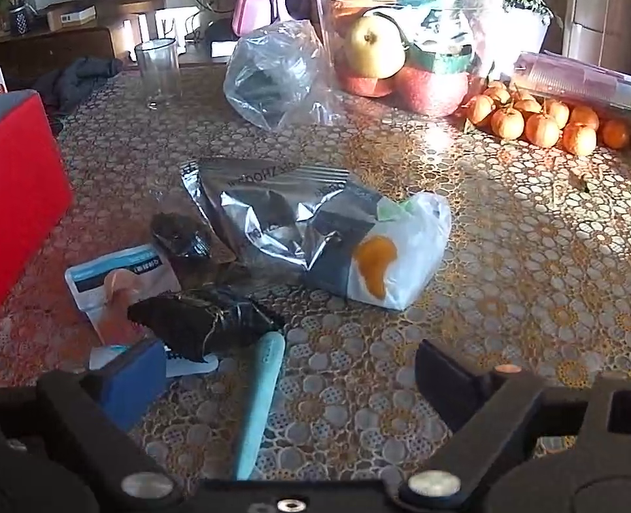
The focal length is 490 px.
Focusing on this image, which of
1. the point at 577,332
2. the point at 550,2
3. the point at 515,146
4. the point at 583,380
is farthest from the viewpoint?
the point at 550,2

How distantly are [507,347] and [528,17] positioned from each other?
1.51 meters

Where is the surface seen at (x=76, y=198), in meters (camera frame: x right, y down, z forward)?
(-0.221, -0.052, 0.411)

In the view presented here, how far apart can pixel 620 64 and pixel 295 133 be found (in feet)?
4.65

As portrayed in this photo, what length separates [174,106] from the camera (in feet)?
1.87

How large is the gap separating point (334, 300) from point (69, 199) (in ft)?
0.85

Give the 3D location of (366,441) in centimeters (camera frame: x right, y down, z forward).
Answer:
(2.6, 9.1, 22.9)

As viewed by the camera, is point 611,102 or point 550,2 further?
point 550,2

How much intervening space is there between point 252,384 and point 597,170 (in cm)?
39.5

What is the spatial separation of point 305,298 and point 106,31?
1.92m

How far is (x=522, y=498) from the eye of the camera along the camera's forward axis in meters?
0.05

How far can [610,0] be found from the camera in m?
1.21

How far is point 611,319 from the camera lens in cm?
27.9

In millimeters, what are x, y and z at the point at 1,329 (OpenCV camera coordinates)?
(-215, 53, 284)

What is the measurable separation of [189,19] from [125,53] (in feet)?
1.05

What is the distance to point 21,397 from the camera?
0.261 feet

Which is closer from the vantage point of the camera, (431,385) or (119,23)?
(431,385)

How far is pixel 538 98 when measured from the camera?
0.49 metres

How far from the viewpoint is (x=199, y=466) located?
218mm

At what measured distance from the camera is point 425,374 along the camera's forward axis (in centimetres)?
12.5

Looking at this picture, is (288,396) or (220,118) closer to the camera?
(288,396)

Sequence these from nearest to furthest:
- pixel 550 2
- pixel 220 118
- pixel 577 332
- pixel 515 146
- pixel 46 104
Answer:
pixel 577 332, pixel 515 146, pixel 220 118, pixel 46 104, pixel 550 2

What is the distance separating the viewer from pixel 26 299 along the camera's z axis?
309 mm
